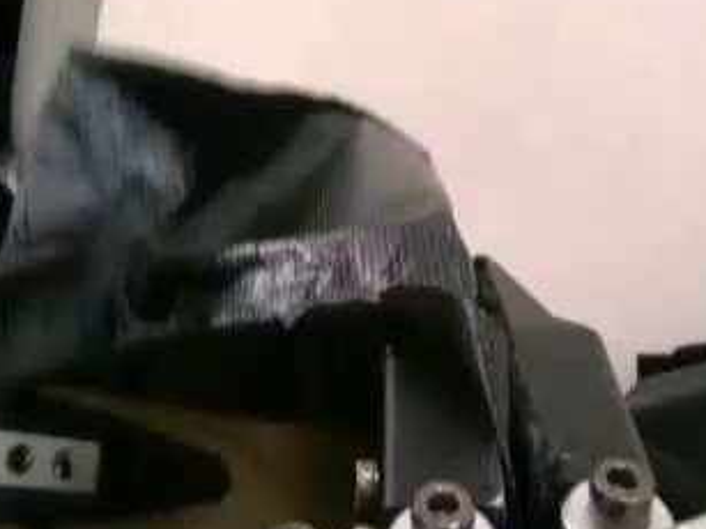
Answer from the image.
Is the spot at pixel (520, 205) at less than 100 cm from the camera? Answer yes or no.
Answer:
Yes.
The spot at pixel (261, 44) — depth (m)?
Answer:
0.659 m.
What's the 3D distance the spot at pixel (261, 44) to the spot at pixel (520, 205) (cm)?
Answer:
26.7 cm.
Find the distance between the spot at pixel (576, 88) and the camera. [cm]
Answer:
48.9 cm.
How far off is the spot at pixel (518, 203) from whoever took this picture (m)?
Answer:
0.515 m.
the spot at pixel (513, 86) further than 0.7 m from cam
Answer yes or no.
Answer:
No.
